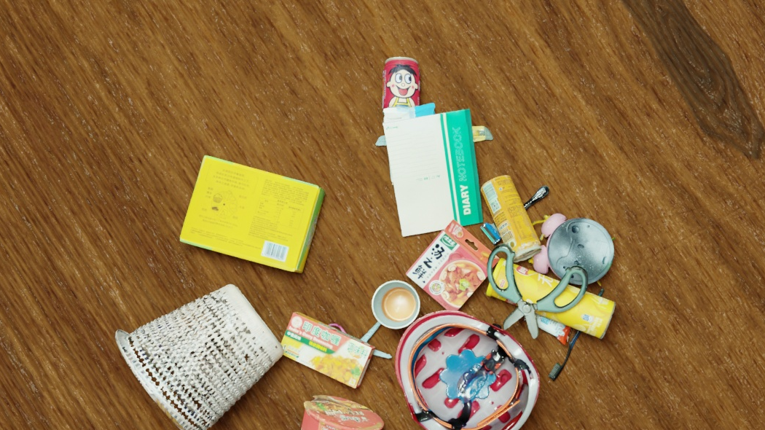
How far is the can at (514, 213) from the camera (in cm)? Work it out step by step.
Edge pixels: (492, 178), (529, 258)
Physical size ≈ 15.4 cm
Size in pixels = √((529 - 492)² + (258 - 178)²) = 88 px
Focal length ≈ 670 px
Distance from the camera = focal length × physical size / size in pixels = 670 × 15.4 / 88 = 117.2 cm
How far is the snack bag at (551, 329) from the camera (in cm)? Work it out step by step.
Edge pixels: (536, 320), (570, 337)
Physical size ≈ 6.6 cm
Size in pixels = √((570 - 536)² + (337 - 320)²) = 38 px
Distance from the camera = focal length × physical size / size in pixels = 670 × 6.6 / 38 = 116.4 cm
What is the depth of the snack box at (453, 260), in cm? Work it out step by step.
Edge pixels: (477, 238), (428, 294)
Physical size ≈ 13.1 cm
Size in pixels = √((477 - 428)² + (294 - 238)²) = 74 px
Distance from the camera = focal length × physical size / size in pixels = 670 × 13.1 / 74 = 118.6 cm
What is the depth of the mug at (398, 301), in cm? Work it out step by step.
Edge pixels: (395, 280), (395, 329)
Physical size ≈ 8.4 cm
Size in pixels = 329 - 280 = 49 px
Distance from the camera = focal length × physical size / size in pixels = 670 × 8.4 / 49 = 114.9 cm
